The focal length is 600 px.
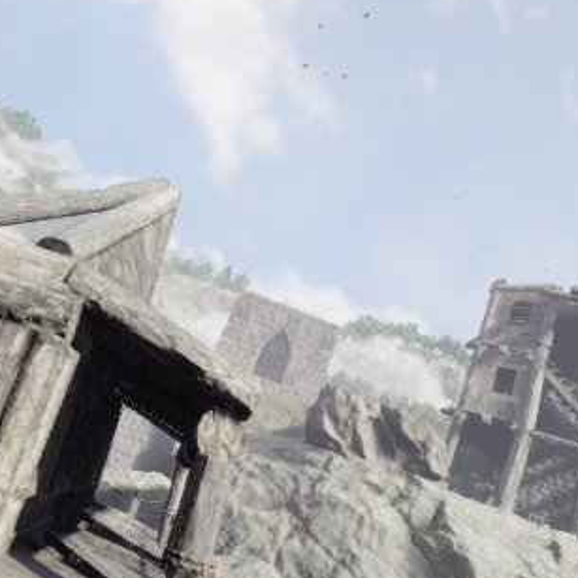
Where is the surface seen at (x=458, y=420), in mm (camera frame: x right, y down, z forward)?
(6220, 4815, 21712)

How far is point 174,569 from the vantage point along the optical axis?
19.6ft

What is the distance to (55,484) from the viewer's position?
8647 mm

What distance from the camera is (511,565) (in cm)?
1470

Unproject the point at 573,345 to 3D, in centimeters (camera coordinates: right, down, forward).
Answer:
(1151, 231, 2375)

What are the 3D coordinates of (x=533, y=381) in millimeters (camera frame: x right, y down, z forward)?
(8901, 3361, 21416)

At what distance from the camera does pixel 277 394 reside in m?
32.5

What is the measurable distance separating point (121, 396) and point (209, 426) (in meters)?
7.79

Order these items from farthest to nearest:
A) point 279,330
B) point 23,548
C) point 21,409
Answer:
point 279,330, point 23,548, point 21,409

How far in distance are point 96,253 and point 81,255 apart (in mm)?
621

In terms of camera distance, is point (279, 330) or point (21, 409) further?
point (279, 330)

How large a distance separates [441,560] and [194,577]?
33.7 ft

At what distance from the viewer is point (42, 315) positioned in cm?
634

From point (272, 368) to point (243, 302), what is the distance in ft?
21.2

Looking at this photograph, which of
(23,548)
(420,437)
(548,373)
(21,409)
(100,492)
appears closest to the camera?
(21,409)

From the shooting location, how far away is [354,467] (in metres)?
17.4

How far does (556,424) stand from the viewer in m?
22.6

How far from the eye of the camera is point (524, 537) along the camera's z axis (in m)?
16.0

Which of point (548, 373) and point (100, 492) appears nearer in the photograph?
point (548, 373)

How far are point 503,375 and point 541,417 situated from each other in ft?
7.26

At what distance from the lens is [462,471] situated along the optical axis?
75.2 feet

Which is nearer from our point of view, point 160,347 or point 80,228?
point 160,347

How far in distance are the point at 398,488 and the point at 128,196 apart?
10.6 metres
